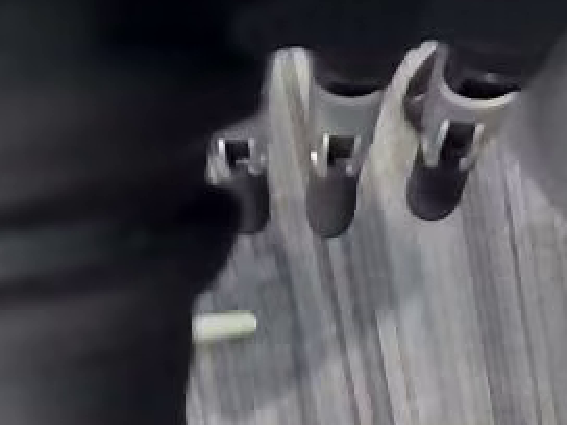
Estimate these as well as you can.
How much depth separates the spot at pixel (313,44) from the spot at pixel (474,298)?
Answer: That's about 52.4 cm.
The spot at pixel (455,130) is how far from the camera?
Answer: Around 15.0 cm.
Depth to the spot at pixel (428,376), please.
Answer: Maybe 61.7 cm.
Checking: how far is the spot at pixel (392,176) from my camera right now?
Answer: Approximately 63.9 cm.
